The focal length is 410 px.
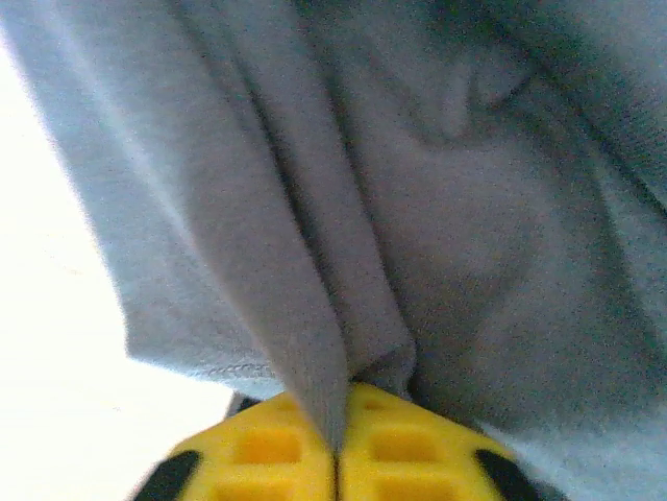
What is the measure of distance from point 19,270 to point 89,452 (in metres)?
0.080

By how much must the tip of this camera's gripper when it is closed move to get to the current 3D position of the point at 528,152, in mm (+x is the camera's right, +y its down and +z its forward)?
(54, -62, 20)

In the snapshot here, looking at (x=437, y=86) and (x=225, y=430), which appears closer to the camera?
(x=225, y=430)

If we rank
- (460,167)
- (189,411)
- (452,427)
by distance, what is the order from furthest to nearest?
(189,411) > (460,167) > (452,427)

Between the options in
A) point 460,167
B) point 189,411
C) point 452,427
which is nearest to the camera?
point 452,427

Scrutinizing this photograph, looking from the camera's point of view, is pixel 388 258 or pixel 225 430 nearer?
pixel 225 430

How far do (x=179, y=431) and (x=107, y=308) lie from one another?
5.6 centimetres

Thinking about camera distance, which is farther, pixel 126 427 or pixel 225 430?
pixel 126 427

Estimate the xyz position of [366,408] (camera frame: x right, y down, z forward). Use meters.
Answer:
(0.007, 0.030, 0.079)

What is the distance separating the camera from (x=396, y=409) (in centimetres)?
7.7

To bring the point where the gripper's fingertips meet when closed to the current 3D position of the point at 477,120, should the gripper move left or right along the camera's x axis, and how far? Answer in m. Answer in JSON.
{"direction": "right", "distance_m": 0.040}

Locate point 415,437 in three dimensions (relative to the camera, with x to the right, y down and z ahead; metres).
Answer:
(0.015, 0.032, 0.071)

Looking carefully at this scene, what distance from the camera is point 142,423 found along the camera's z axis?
0.531 feet

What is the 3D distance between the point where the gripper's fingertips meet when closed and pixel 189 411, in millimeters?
89

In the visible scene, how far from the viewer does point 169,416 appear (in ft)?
0.522

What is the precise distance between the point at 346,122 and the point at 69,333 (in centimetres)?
13.9

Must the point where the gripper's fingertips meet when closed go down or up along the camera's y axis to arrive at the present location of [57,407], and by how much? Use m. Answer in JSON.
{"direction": "down", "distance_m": 0.030}

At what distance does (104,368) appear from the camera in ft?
0.536

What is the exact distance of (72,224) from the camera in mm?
161

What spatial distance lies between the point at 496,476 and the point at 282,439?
35mm

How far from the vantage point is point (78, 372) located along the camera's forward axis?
0.166 m

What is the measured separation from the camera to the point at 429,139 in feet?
0.381

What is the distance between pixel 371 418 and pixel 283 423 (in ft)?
0.052

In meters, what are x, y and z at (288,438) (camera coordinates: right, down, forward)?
(-0.007, 0.033, 0.071)

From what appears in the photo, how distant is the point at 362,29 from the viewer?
11.9 cm

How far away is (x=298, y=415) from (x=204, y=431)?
0.017 meters

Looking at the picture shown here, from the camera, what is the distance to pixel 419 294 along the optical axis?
0.384 feet
